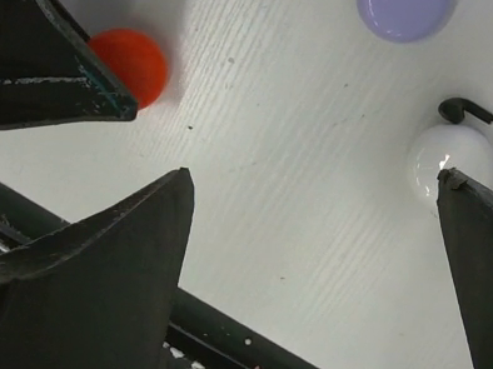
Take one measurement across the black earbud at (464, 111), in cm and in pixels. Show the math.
True size ≈ 2.8 cm
Opposite edges: (438, 111), (487, 111)
Size in the image = 487 − 438 = 49 px
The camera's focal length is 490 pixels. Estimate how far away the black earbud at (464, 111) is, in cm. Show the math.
Depth = focal length × true size ÷ size in the image = 490 × 2.8 ÷ 49 = 28.0 cm
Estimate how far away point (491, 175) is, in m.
0.278
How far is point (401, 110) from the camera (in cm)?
28.4
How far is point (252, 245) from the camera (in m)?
0.311
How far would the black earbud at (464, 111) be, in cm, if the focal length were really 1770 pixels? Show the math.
Depth = focal length × true size ÷ size in the image = 1770 × 2.8 ÷ 49 = 101.1 cm
